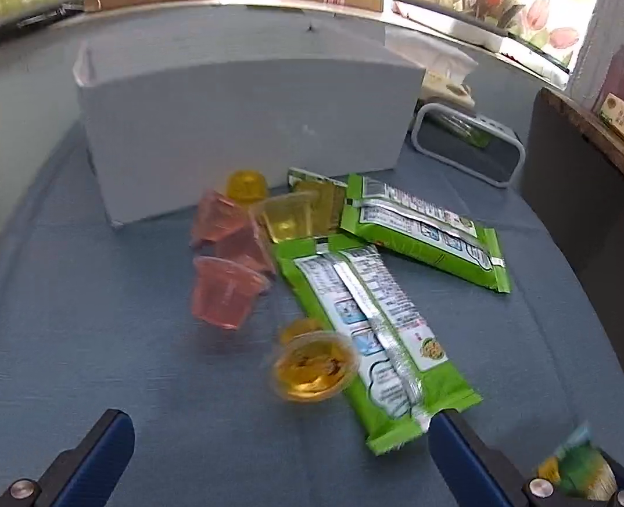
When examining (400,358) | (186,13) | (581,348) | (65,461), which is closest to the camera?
(65,461)

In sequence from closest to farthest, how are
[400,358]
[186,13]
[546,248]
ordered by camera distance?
[400,358], [546,248], [186,13]

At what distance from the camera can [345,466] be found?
0.16 meters

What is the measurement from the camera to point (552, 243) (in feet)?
1.14

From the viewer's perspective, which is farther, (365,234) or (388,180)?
(388,180)

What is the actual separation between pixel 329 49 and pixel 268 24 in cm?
8.2

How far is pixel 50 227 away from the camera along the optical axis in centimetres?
24.1

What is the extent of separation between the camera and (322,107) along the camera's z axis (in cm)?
27.6

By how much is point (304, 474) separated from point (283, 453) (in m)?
0.01

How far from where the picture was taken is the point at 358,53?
361 millimetres

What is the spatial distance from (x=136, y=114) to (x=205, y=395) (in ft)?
0.59

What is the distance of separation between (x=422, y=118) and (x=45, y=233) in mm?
407

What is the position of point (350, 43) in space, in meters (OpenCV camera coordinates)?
(0.048, -0.249, 0.368)

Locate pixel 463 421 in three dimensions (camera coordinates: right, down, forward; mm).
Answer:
(47, 49, 93)

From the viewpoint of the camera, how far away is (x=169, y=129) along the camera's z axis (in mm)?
222

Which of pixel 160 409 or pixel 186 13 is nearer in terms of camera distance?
pixel 160 409

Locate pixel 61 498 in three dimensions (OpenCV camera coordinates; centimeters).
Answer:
(-5.6, 5.2, 5.0)

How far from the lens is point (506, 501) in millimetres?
58

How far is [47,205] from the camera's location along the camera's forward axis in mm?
260

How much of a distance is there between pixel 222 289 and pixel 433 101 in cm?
34.5

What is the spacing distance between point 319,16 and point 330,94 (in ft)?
1.14

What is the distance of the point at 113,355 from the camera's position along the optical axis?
0.588 feet

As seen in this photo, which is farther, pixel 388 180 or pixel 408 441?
pixel 388 180
